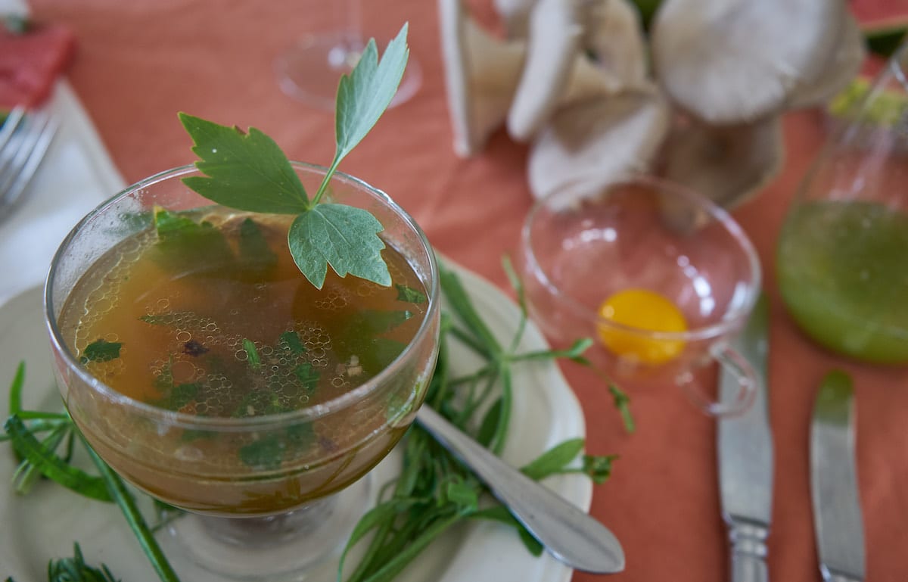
**Can you estimate how wide the green herb leaf garnish at (x=284, y=190) actually is? Round it. Write numbers in words.**
Two inches.

**Measure how far the mushroom cap at (x=598, y=141) and the green herb leaf garnish at (x=284, y=190) are from each other. Round it. Write numbers in words.**
Eight inches.

